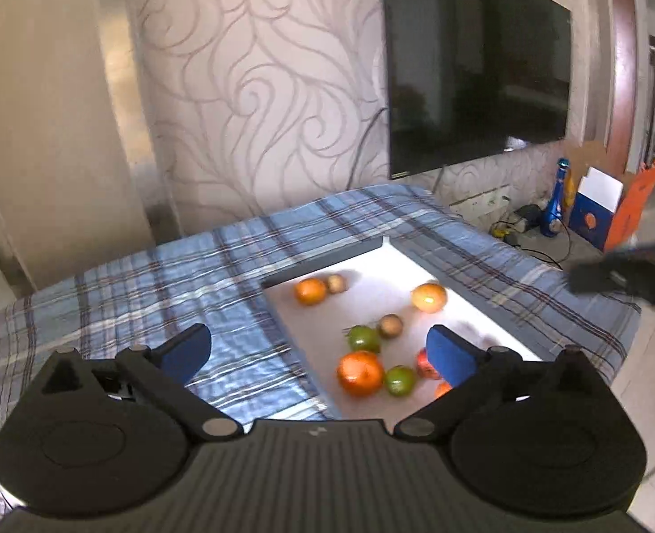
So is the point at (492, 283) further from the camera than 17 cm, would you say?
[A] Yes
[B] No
A
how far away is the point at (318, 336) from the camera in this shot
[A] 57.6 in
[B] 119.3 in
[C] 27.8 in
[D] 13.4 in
D
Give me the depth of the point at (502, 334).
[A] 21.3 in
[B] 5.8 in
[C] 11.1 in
C
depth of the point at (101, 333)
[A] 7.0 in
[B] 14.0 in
B
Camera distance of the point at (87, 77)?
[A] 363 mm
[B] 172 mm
A
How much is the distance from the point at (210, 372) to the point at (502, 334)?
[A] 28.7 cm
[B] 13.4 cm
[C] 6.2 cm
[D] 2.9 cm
A
